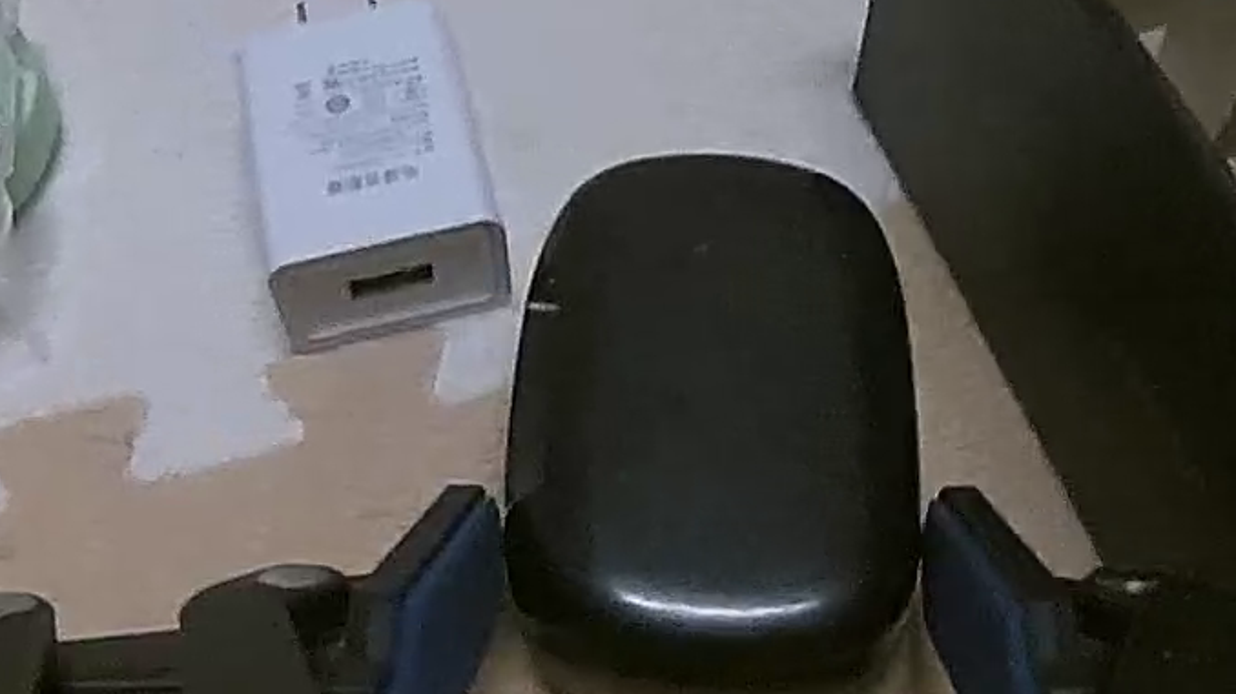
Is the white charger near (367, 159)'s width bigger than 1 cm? yes
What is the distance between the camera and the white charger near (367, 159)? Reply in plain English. The photo places the white charger near (367, 159) at a depth of 19.7 cm.
